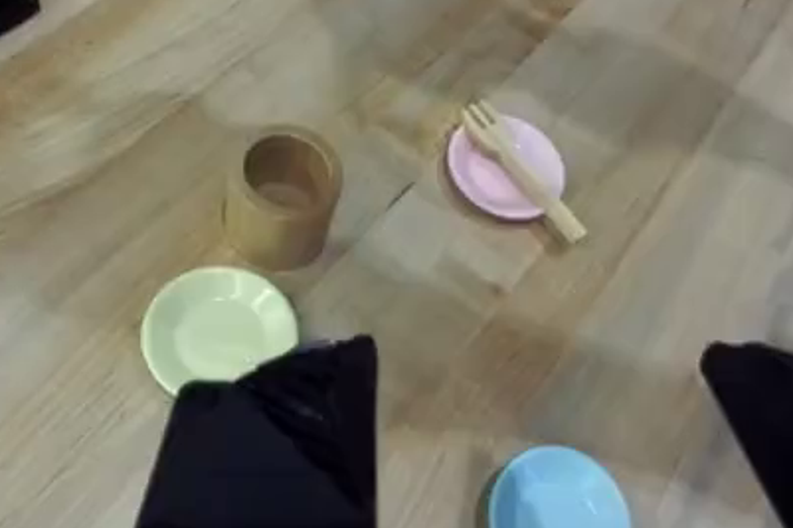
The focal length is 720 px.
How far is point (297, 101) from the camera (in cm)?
46.1
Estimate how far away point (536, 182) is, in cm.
45.8
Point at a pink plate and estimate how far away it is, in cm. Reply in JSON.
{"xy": [485, 182], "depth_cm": 46.1}
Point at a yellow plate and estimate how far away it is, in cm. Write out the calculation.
Pixel: (220, 323)
Opposite edges: (145, 359), (279, 292)
Span in pixels = √((279 − 145)² + (359 − 292)²) = 150 px
Real span ≈ 7.7 cm
Depth = focal length × real span ÷ span in pixels = 720 × 7.7 ÷ 150 = 37.0 cm
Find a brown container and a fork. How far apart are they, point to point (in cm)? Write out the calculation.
Brown container: pixel (287, 178), depth ≈ 40.5 cm
Fork: pixel (485, 123), depth ≈ 46.7 cm
Offset in the image plane ≈ 12.9 cm
Depth offset = 46.7 − 40.5 = 6.2 cm
Distance = √(offset in the image plane² + depth offset²) = √(12.9² + 6.2²) = 14.3 cm
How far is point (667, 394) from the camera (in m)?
0.433
